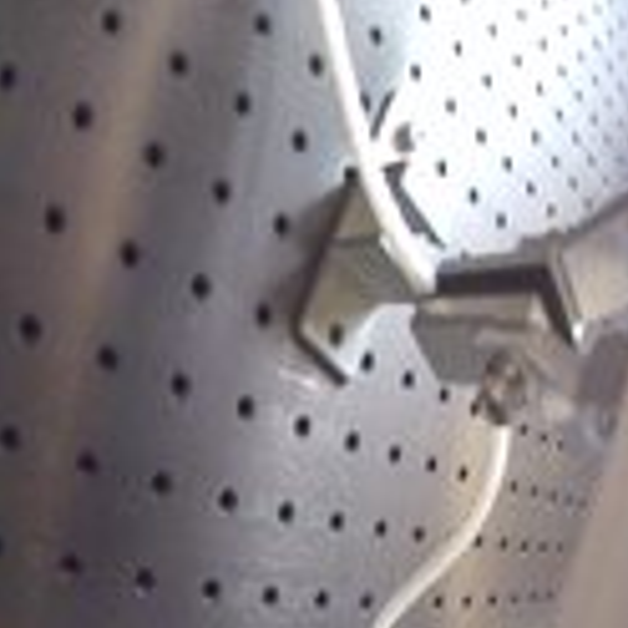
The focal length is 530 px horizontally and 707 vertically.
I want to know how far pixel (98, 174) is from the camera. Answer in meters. approx. 0.145 meters
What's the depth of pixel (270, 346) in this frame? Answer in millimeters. approx. 181 millimeters
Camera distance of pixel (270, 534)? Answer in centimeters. approx. 18.2 centimeters
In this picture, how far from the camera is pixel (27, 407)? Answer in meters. approx. 0.134 meters
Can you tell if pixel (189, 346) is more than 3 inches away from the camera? yep
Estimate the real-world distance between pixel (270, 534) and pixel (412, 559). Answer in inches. approx. 3.0 inches
